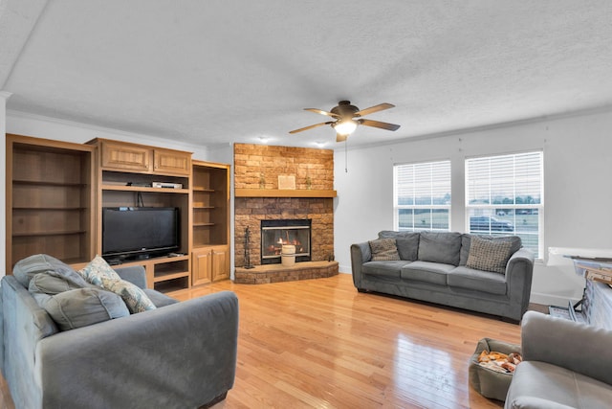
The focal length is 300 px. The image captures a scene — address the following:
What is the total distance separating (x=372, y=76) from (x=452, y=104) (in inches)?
53.7

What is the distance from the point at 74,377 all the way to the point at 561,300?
16.6 feet

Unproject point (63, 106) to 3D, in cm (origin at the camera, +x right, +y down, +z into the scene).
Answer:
(-282, -113, 353)

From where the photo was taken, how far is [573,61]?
2451 millimetres

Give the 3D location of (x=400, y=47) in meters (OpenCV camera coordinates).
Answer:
(0.69, -1.15, 2.23)

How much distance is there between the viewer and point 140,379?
1592mm

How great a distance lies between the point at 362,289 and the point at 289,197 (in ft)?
7.19

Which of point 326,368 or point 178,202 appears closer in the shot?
point 326,368

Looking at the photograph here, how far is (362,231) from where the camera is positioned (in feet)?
19.0

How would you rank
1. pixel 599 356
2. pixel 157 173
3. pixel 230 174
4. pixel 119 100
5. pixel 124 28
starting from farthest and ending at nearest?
pixel 230 174 > pixel 157 173 > pixel 119 100 > pixel 124 28 > pixel 599 356

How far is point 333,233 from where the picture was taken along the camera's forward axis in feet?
20.2

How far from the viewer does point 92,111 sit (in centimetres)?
371

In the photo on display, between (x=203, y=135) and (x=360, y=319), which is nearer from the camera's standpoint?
(x=360, y=319)

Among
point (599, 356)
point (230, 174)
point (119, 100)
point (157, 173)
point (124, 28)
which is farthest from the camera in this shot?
point (230, 174)

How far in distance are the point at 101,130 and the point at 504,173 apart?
5897mm

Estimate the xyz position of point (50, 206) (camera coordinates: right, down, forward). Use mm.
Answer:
(-3306, 25, 3924)

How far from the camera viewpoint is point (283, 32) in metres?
2.02

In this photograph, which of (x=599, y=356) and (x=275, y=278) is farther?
(x=275, y=278)

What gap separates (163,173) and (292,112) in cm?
224

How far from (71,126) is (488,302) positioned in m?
5.83

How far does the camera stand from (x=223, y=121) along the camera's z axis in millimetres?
4145

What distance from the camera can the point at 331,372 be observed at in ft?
7.82

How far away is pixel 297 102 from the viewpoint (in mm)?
3357
